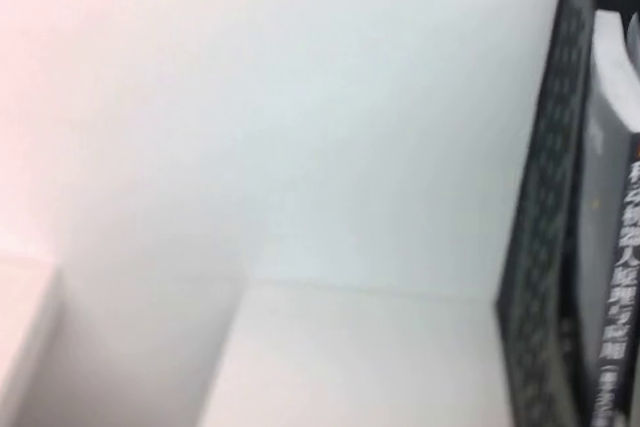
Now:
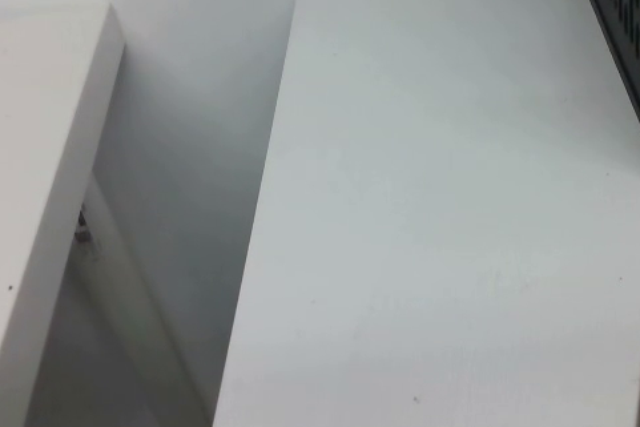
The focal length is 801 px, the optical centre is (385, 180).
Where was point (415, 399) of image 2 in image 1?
out of view
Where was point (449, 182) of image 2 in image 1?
out of view
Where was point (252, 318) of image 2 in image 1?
out of view
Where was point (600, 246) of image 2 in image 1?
out of view
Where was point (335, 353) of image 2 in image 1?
out of view
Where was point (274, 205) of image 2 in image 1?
out of view
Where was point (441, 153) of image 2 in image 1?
out of view
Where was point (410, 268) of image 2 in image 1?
out of view
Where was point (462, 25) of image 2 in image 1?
[387, 372]
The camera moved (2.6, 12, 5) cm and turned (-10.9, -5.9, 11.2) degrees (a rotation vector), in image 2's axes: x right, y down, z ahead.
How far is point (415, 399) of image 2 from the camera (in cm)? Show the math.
In image 1: out of view, so can't triangulate
Depth: about 31.6 cm
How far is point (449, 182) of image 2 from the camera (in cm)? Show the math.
In image 1: out of view, so can't triangulate
Depth: about 41.3 cm
